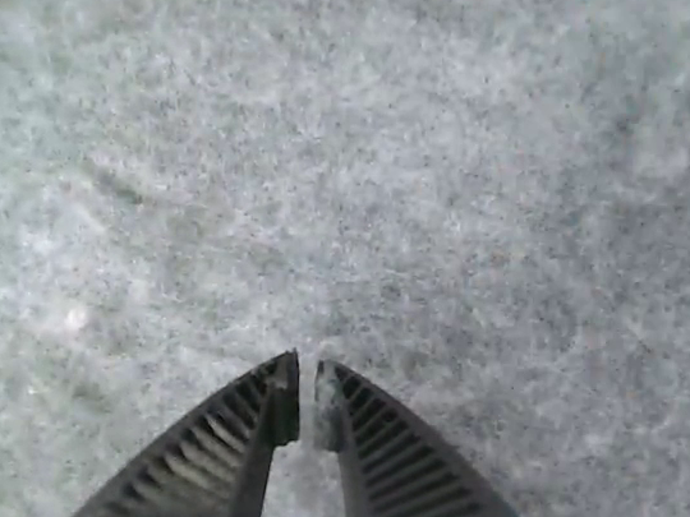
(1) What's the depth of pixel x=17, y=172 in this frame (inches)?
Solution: approximately 6.2 inches
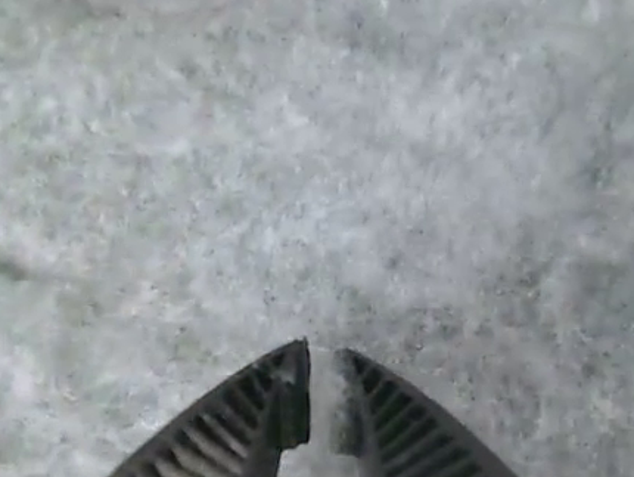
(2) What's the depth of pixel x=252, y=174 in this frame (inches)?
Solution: approximately 6.1 inches
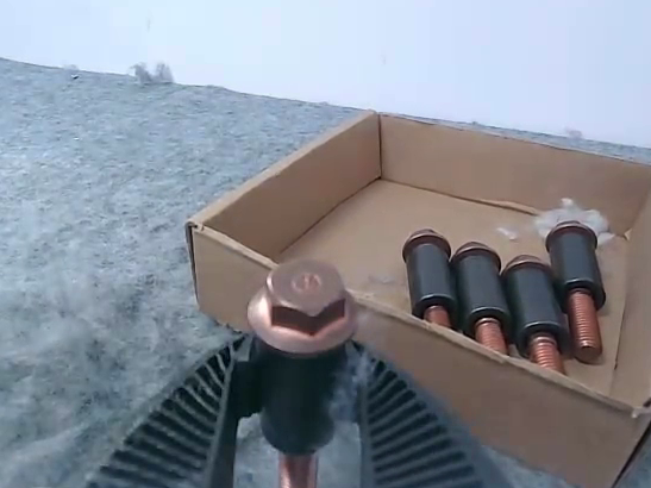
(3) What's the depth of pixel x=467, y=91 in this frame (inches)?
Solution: approximately 14.8 inches
